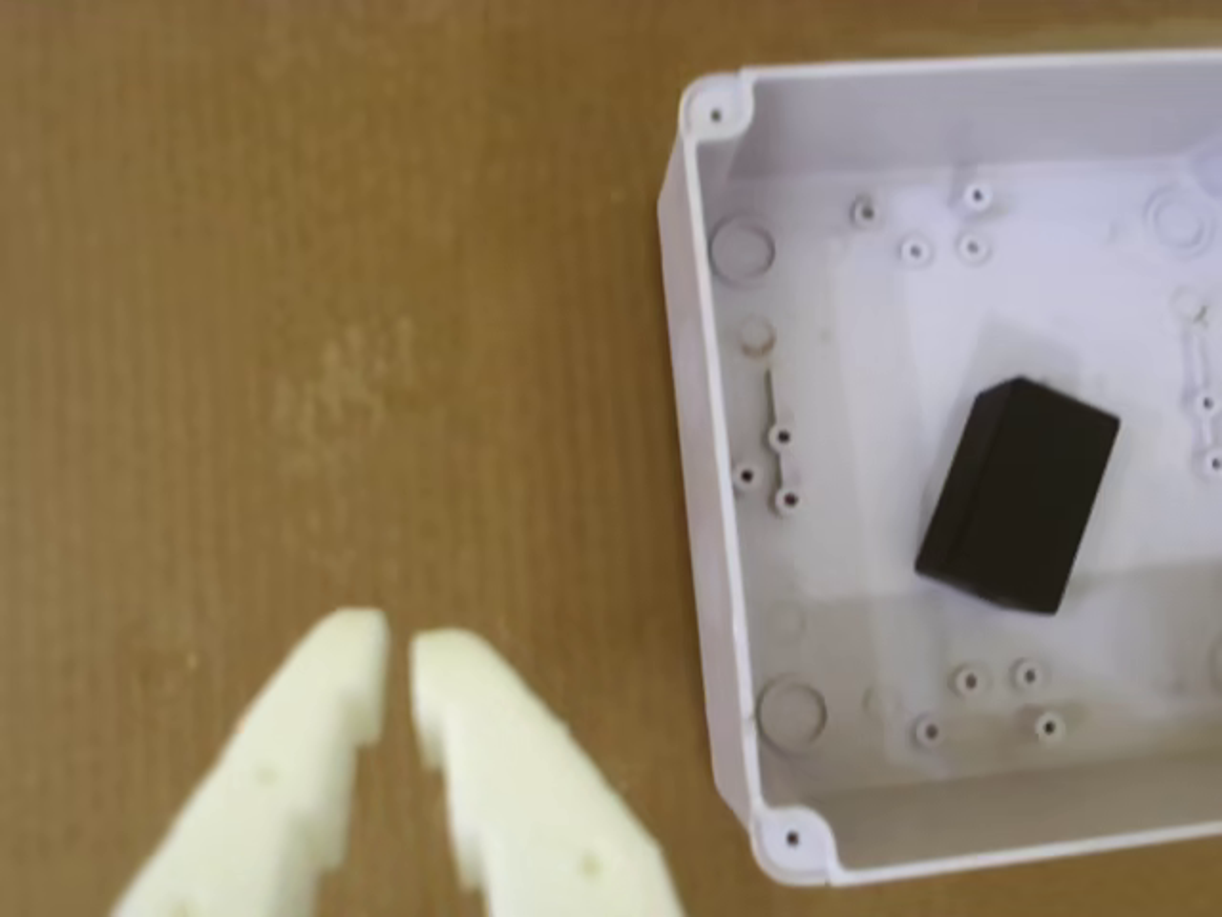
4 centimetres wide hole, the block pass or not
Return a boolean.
true
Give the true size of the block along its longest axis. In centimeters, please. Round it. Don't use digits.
four centimetres
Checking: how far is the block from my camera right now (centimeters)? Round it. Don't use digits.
twenty-eight centimetres
